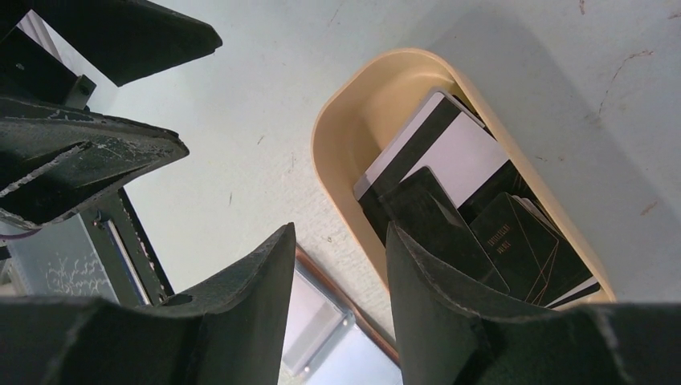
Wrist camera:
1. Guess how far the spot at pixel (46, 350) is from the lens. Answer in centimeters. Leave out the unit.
3.0
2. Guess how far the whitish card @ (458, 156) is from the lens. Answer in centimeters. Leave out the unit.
19.2
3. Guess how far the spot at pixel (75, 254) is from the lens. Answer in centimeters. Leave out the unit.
54.4
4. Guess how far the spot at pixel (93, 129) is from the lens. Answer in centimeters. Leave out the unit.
13.0
